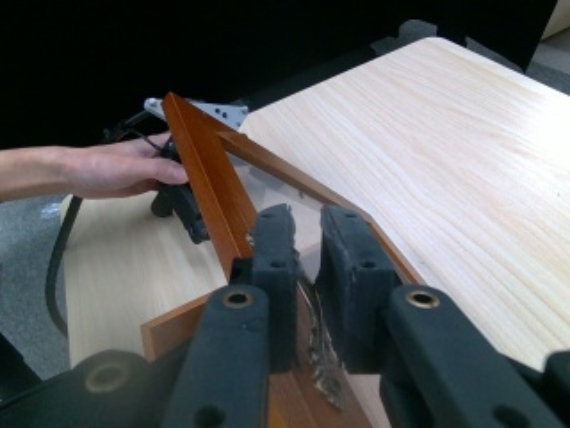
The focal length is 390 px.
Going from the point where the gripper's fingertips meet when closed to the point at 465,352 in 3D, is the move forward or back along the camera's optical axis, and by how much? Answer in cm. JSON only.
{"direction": "back", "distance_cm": 5.3}

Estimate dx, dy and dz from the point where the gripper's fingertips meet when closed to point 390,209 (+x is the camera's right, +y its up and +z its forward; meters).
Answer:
(0.102, 0.013, 0.284)

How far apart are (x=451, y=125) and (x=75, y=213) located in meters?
0.449

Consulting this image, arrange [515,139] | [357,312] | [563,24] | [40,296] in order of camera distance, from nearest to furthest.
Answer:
[357,312] → [515,139] → [40,296] → [563,24]

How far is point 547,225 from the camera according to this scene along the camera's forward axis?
13.86 inches

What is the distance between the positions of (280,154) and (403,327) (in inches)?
16.70

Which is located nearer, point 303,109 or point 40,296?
point 303,109

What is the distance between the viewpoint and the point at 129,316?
1.195 ft

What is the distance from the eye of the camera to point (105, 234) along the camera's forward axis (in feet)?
1.453

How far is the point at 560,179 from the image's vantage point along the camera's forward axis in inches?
15.08

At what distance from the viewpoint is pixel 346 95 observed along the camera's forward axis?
1.778ft

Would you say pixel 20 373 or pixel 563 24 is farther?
pixel 563 24

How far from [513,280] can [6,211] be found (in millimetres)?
1869

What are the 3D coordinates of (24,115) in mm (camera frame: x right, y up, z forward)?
(-546, 207, 784)

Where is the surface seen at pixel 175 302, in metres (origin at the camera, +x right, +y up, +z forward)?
(-0.105, -0.084, 0.366)

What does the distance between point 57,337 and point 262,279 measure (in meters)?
1.314

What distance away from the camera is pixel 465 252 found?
34.8 cm

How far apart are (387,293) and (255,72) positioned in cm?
99.7

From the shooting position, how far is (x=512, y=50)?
119.6 cm

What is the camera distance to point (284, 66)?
3.372 ft

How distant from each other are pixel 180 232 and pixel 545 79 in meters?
1.708

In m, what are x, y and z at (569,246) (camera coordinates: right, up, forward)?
(0.241, -0.028, 0.335)

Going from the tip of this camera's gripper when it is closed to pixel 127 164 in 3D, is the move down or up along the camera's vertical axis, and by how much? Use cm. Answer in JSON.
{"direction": "up", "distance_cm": 5.2}

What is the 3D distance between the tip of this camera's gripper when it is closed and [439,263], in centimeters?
26.9

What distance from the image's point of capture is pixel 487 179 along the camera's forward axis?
399mm

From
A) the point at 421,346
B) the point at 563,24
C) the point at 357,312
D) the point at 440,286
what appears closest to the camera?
the point at 421,346

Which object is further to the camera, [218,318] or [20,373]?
[20,373]
